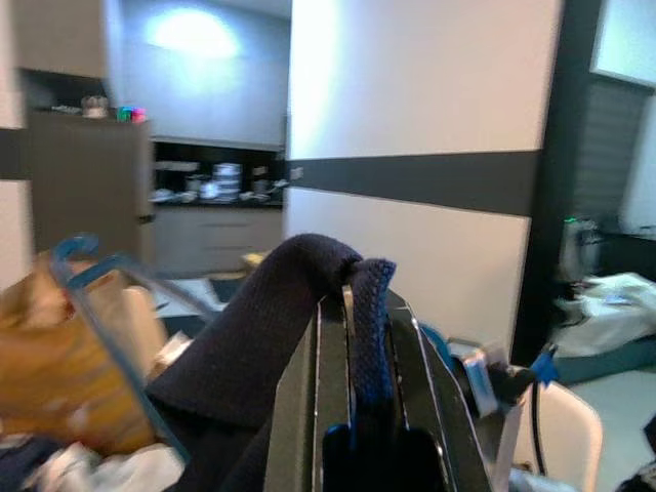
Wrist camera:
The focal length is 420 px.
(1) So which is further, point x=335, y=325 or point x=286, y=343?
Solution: point x=286, y=343
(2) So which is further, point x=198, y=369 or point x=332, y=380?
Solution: point x=198, y=369
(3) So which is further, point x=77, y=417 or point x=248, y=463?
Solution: point x=77, y=417
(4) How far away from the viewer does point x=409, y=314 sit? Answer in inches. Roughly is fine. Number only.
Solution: 3
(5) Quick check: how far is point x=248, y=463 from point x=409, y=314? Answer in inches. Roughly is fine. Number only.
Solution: 2
